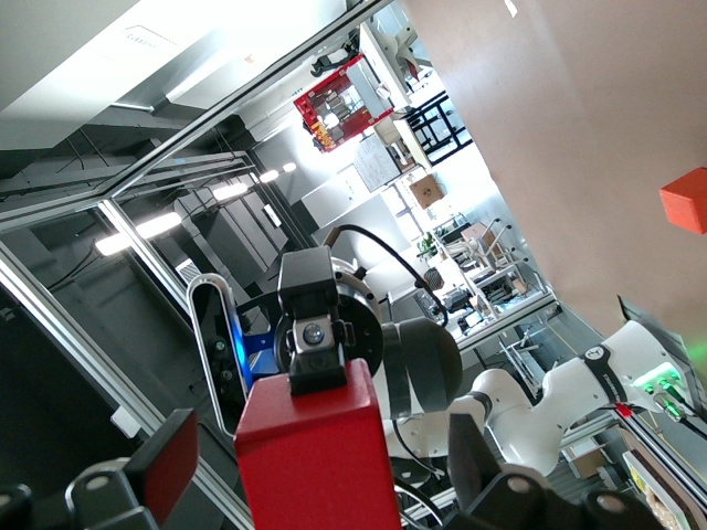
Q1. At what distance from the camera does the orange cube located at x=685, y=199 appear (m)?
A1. 0.458

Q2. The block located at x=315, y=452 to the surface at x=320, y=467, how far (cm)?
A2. 0.7

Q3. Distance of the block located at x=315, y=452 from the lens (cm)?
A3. 16.4

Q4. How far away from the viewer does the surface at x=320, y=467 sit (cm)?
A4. 16.4

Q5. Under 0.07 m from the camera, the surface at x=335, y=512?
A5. no

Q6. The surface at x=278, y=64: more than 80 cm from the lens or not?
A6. yes

